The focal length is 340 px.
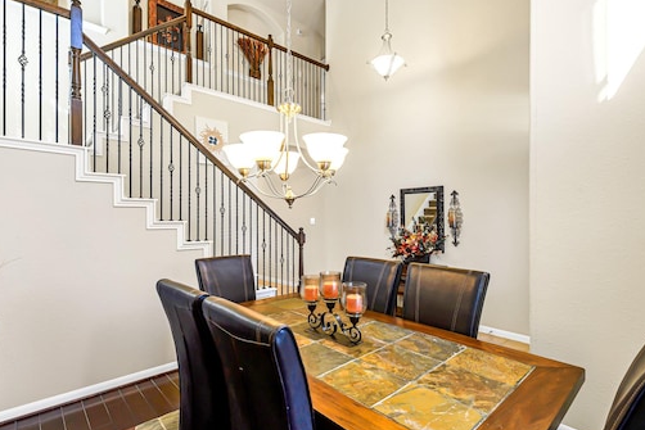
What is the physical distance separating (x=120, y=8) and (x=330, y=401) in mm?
5666

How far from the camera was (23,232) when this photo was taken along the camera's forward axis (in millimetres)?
2073

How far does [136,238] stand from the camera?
256 cm

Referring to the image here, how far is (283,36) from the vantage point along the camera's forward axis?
674 centimetres

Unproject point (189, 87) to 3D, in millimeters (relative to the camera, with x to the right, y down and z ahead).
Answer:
(-1604, -1520, 4095)

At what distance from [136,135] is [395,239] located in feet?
11.0

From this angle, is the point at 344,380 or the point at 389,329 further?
the point at 389,329

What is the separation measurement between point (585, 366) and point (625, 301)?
0.44 meters

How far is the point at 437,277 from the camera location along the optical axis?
2042 millimetres

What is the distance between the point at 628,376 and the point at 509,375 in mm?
418

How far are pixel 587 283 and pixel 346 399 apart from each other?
1768mm

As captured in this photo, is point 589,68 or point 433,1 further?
point 433,1

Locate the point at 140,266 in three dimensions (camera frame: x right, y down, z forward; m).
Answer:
(-1.41, 0.40, 2.58)

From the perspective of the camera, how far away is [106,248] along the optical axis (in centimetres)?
240

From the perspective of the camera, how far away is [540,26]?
2.32 meters

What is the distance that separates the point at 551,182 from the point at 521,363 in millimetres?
1298

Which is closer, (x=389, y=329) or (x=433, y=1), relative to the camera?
(x=389, y=329)

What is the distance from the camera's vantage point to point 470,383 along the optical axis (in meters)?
1.24

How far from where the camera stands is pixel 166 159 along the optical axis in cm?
414

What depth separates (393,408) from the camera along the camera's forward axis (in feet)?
3.45

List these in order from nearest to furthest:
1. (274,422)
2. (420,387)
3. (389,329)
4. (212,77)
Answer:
(274,422)
(420,387)
(389,329)
(212,77)

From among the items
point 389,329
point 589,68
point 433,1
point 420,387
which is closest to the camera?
point 420,387

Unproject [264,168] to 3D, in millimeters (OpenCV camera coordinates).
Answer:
(-383, -296, 2219)
